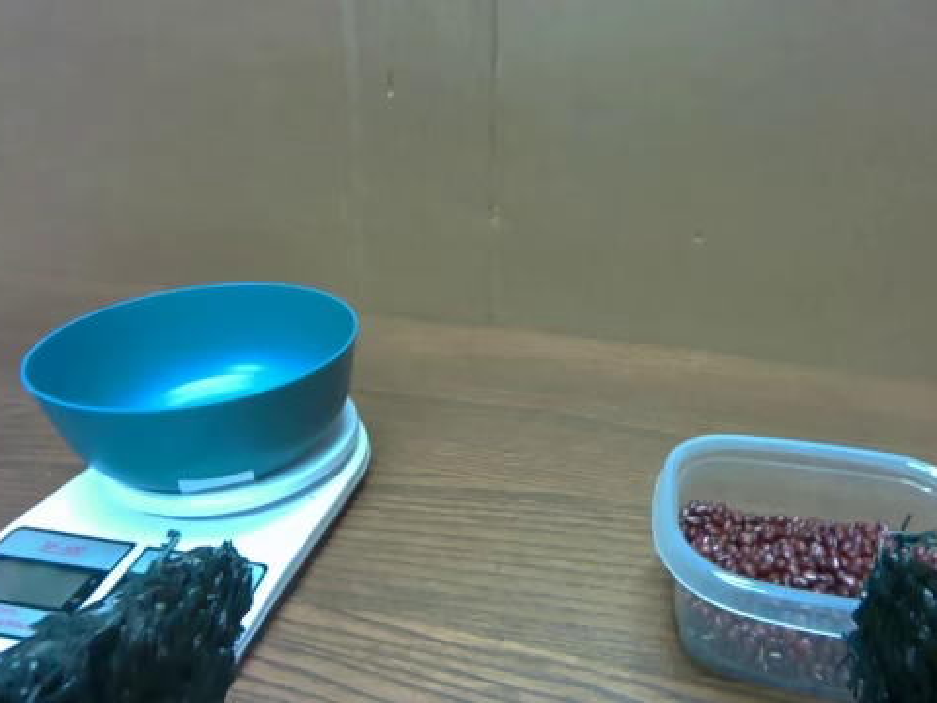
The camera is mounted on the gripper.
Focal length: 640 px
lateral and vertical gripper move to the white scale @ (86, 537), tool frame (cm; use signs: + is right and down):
(-24, 15)
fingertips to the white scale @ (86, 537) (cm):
34
